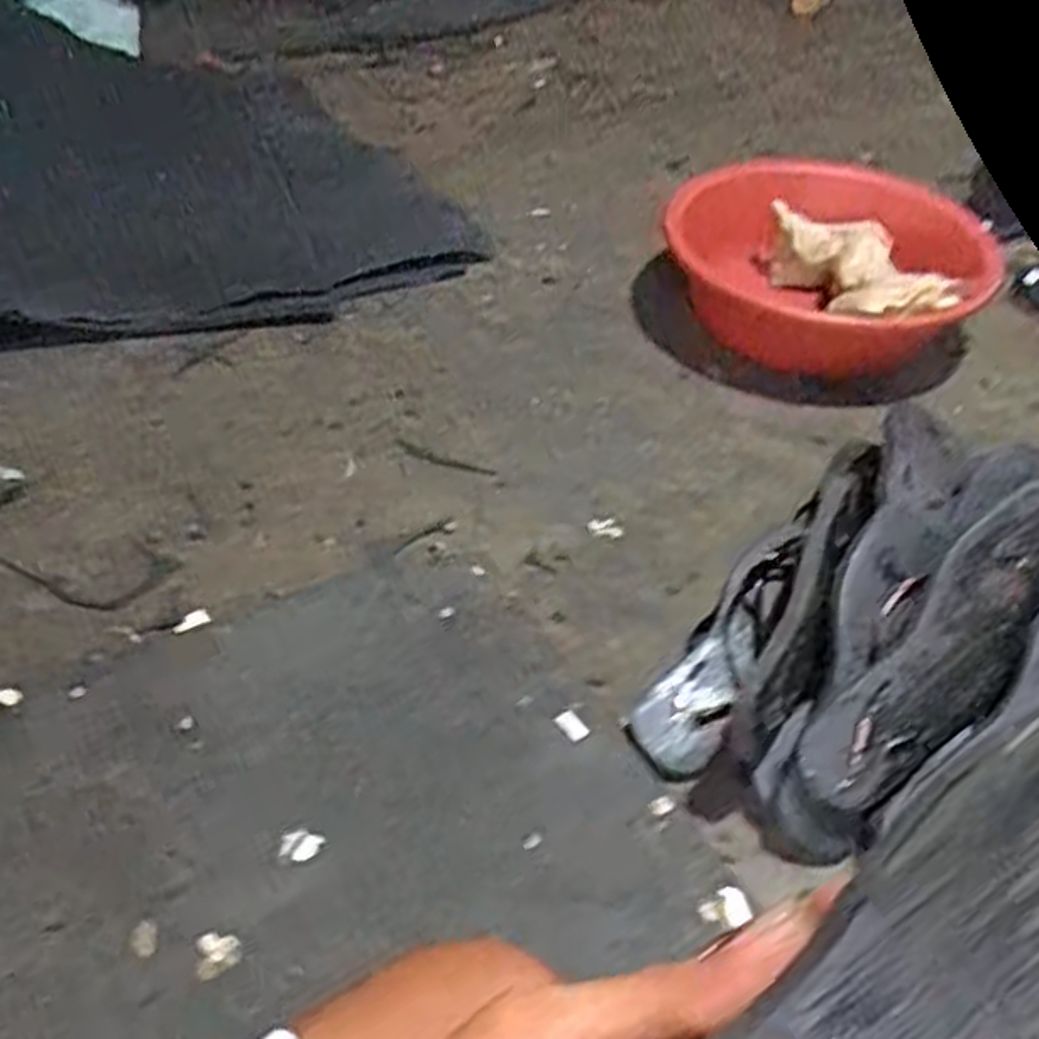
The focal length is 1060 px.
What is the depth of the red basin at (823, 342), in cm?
119.4
